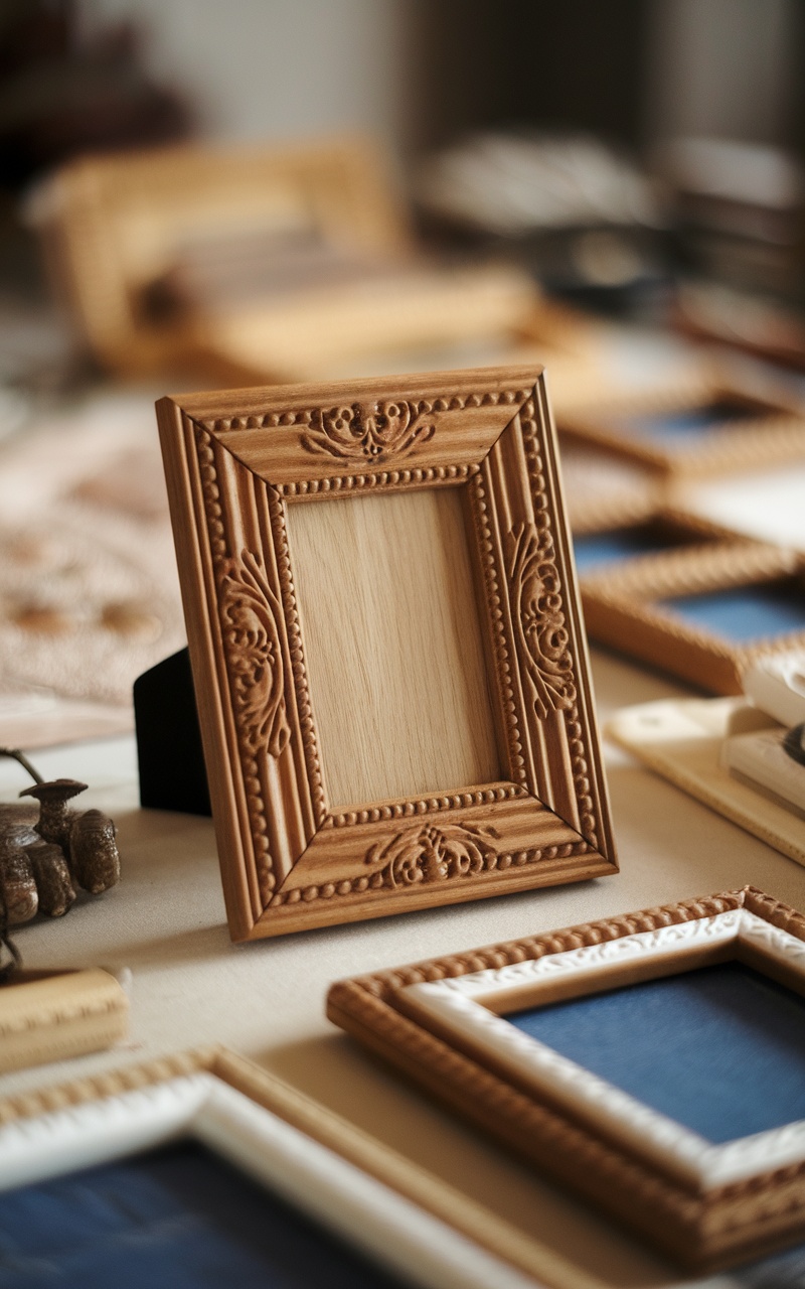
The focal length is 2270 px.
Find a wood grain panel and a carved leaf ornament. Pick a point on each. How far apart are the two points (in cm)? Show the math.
Wood grain panel: pixel (393, 646), depth ≈ 75.3 cm
Carved leaf ornament: pixel (538, 621), depth ≈ 76.4 cm
Gap in the image plane ≈ 5.0 cm
Depth gap = 76.4 − 75.3 = 1.1 cm
Straight-line distance = √(gap in the image plane² + depth gap²) = √(5.0² + 1.1²) = 5.1 cm
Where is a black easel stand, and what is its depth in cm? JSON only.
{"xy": [170, 739], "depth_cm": 81.3}
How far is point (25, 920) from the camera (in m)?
0.739
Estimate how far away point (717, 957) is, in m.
0.706
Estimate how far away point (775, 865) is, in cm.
79.5
